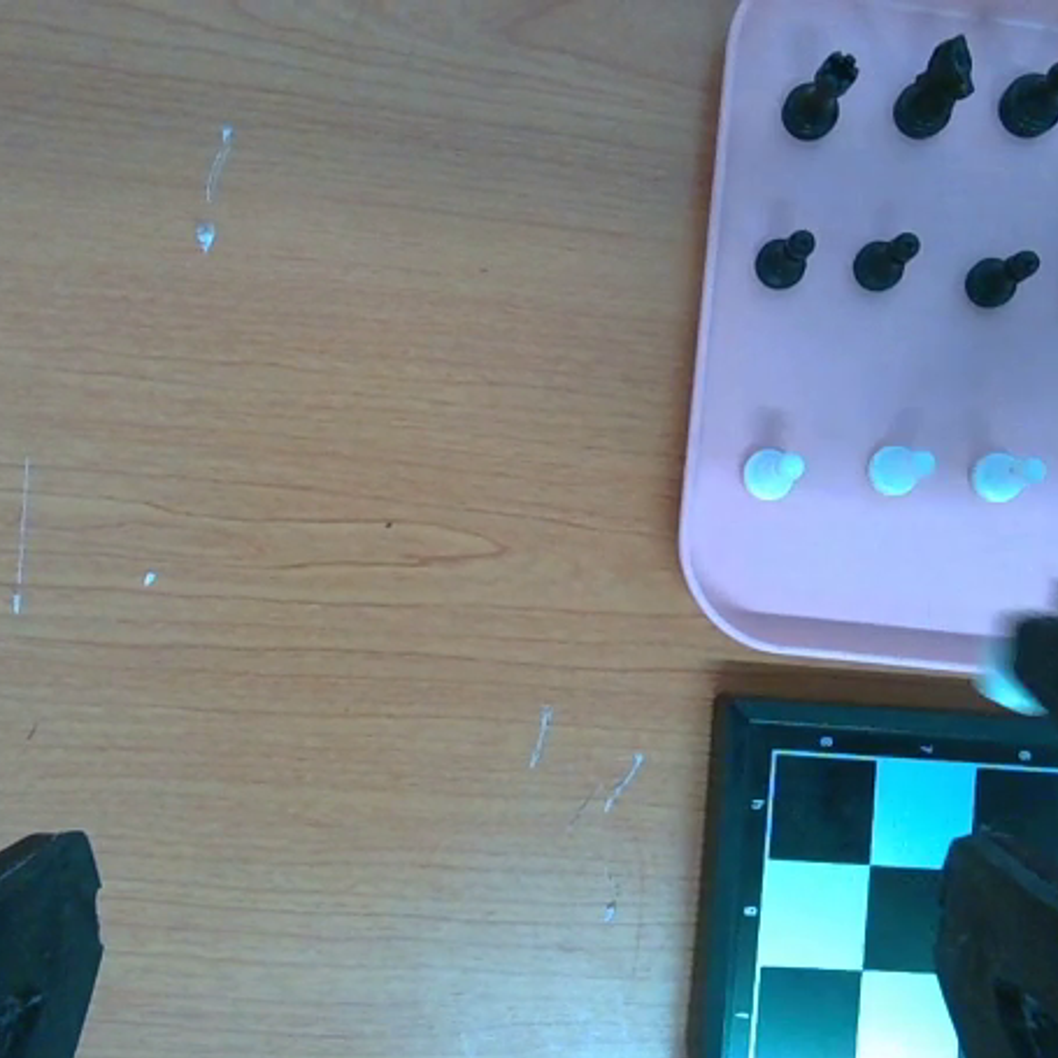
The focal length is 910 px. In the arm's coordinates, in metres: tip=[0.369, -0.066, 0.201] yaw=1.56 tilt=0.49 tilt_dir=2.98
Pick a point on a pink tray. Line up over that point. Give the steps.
Pink tray: at (824, 370)
Spot straight below the gripper: (471, 704)
Gap right in the picture ≈ 0.112 m
Gap up in the picture ≈ 0.105 m
Picture right, in the arm's axes = (cos(yaw), sin(yaw)) = (cos(1.56), sin(1.56)) = (0.011, 1.000)
Picture up, in the arm's axes = (-sin(yaw), cos(yaw)) = (-1.000, 0.011)
Move = gap right · picture right + gap up · picture up = 0.112 · (0.011, 1.000) + 0.105 · (-1.000, 0.011) = (-0.104, 0.113) m
Goal = tip + move = (0.369, -0.066) + (-0.104, 0.113) = (0.265, 0.047) m
Distance to move = √((-0.104)² + 0.113²) = 0.154 m
Lined up to begin with (within 0.02 m)? 0.154 ≥ 0.02, so no
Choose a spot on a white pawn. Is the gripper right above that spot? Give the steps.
White pawn: at (998, 477)
Spot straight below the gripper: (471, 704)
Gap right in the picture ≈ 0.165 m
Gap up in the picture ≈ 0.071 m
Picture right, in the arm's axes = (cos(yaw), sin(yaw)) = (cos(1.56), sin(1.56)) = (0.011, 1.000)
Picture up, in the arm's axes = (-sin(yaw), cos(yaw)) = (-1.000, 0.011)
Move = gap right · picture right + gap up · picture up = 0.165 · (0.011, 1.000) + 0.071 · (-1.000, 0.011) = (-0.069, 0.166) m
Goal = tip + move = (0.369, -0.066) + (-0.069, 0.166) = (0.300, 0.100) m
Distance to move = √((-0.069)² + 0.166²) = 0.180 m
Lined up (within 0.02 m)? 0.180 ≥ 0.02, so no
